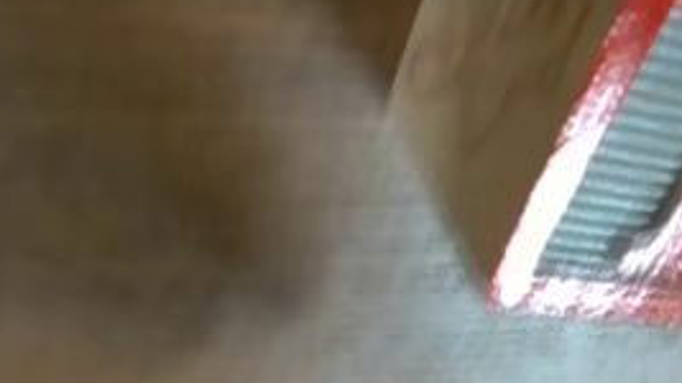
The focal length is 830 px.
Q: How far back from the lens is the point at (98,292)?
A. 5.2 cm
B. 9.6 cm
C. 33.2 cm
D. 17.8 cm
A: B. 9.6 cm
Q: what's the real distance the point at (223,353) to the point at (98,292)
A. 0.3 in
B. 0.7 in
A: B. 0.7 in
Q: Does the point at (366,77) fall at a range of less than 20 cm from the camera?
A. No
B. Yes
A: B. Yes
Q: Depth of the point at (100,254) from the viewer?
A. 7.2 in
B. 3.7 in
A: B. 3.7 in
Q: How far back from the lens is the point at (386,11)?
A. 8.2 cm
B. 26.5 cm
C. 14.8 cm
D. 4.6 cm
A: A. 8.2 cm
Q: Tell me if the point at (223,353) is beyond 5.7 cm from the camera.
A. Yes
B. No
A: A. Yes
